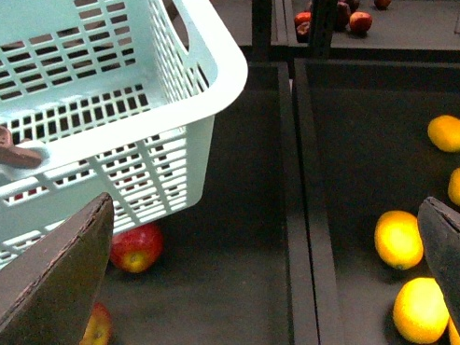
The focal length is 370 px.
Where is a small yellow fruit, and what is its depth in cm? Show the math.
Pixel: (397, 241)
Endpoints: (391, 210), (404, 269)
Apparent span = sqrt((404 - 391)**2 + (269 - 210)**2) = 60 px
True span ~ 8.3 cm
Distance from the camera = focal length * true span / apparent span = 370 * 8.3 / 60 = 51.2 cm
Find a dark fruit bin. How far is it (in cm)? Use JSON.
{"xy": [230, 280], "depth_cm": 51.0}
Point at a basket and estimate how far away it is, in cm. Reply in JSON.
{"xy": [63, 53], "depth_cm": 42.5}
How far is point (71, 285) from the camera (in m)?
0.078
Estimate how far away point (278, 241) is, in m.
0.558
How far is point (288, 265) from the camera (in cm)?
48.3
